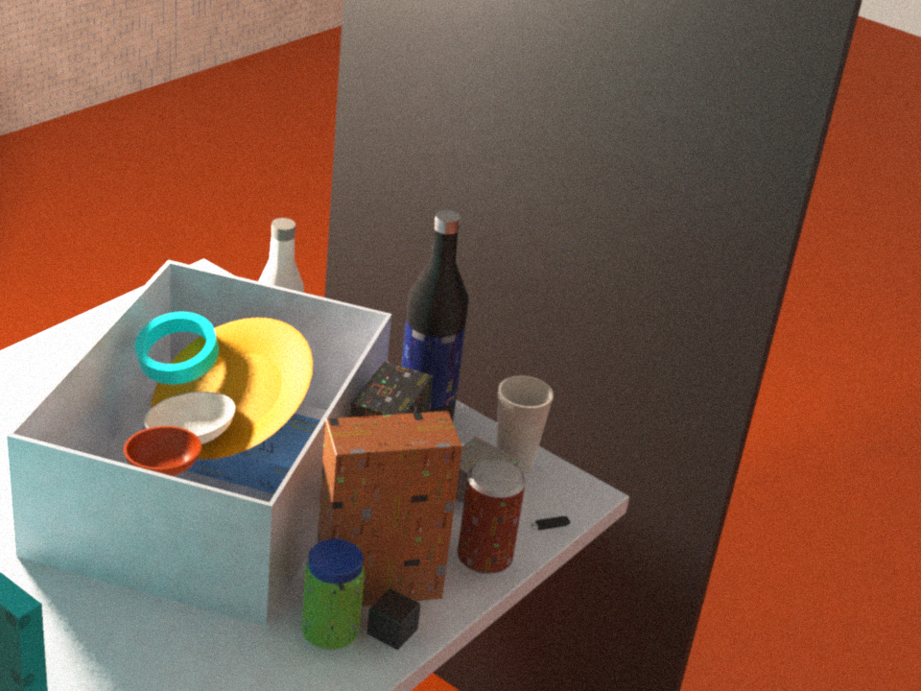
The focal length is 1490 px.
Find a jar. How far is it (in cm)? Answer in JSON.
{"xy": [333, 594], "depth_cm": 154.4}
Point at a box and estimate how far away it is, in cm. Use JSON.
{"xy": [392, 498], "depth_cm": 157.6}
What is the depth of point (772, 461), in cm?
342.7
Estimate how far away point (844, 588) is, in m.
3.083
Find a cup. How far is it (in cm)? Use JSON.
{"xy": [522, 417], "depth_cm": 182.1}
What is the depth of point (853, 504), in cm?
332.4
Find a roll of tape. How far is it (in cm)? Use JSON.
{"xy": [180, 369], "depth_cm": 175.2}
